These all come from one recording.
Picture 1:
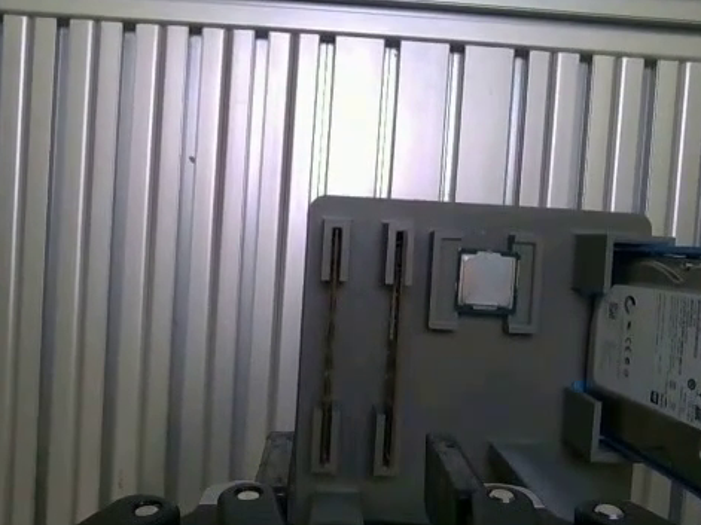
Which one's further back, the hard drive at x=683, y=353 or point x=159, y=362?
point x=159, y=362

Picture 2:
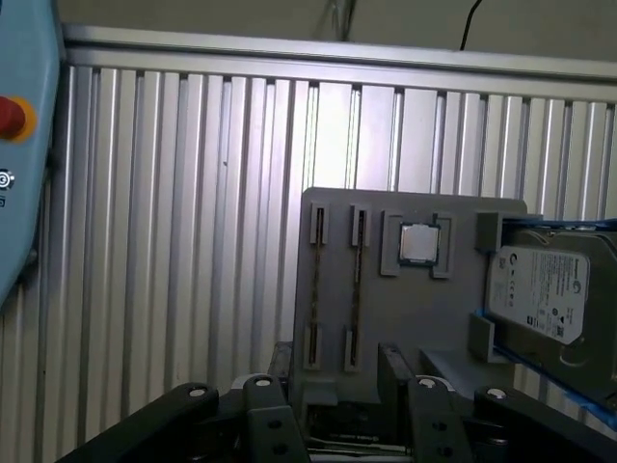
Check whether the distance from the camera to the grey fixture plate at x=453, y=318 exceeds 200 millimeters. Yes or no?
yes

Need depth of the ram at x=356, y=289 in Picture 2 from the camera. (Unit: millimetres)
~345 millimeters

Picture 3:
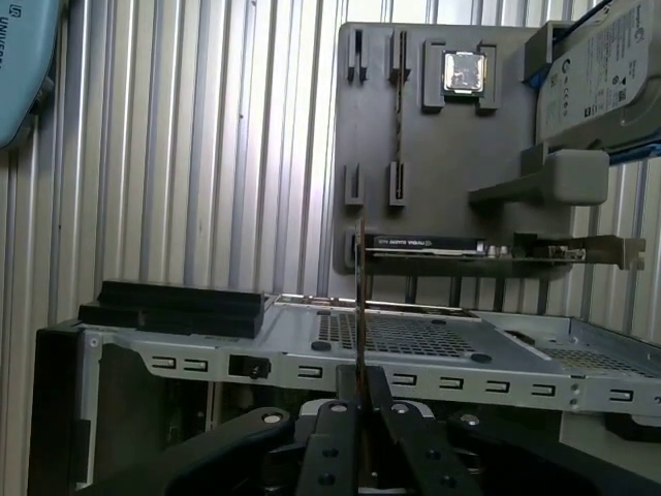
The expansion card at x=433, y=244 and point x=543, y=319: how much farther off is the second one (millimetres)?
~74 millimeters

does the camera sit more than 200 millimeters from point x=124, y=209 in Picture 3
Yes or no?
yes

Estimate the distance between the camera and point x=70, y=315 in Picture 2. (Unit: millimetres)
~352 millimeters

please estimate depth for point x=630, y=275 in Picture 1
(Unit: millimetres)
~318 millimeters

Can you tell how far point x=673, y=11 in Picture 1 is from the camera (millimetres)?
~366 millimeters

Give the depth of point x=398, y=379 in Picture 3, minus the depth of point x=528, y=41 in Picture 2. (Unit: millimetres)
-161 millimeters

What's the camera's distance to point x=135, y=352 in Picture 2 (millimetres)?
~354 millimeters

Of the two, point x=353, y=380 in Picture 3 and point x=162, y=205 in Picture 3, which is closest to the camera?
point x=353, y=380 in Picture 3

